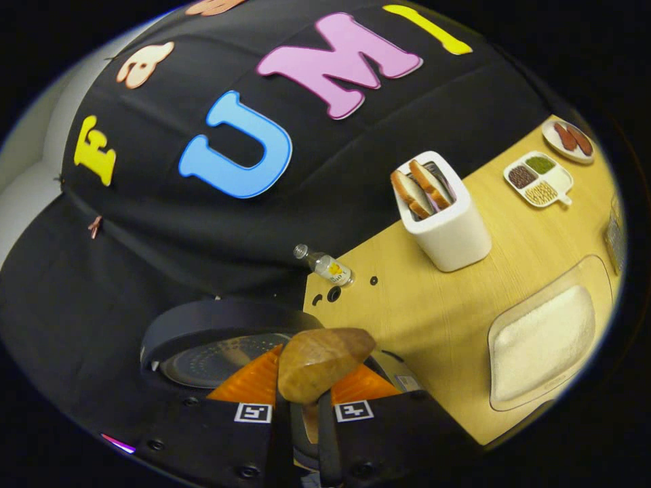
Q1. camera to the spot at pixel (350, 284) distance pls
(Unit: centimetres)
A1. 64.1 cm.

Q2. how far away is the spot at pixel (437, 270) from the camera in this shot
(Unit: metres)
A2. 0.446 m.

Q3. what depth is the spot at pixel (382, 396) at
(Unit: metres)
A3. 0.072 m.

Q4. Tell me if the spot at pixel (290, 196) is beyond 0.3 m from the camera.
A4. Yes.

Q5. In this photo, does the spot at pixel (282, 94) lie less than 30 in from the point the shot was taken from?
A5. Yes.

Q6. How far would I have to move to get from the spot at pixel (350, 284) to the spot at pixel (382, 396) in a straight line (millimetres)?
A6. 574 mm.

